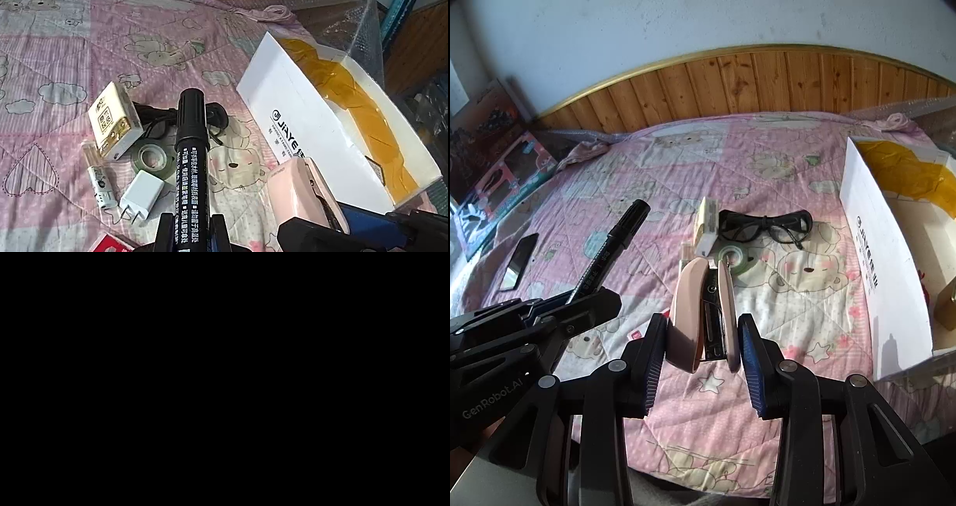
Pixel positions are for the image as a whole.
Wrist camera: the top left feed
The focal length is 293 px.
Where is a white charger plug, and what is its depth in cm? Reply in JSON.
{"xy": [139, 198], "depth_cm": 28.2}
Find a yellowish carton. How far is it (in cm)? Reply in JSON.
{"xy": [116, 126], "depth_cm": 30.2}
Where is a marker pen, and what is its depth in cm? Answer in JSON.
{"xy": [190, 205], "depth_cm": 11.0}
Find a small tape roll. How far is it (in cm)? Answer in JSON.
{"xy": [151, 160], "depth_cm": 33.8}
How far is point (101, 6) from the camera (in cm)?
54.5
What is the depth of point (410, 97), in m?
1.369
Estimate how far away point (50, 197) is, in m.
0.264
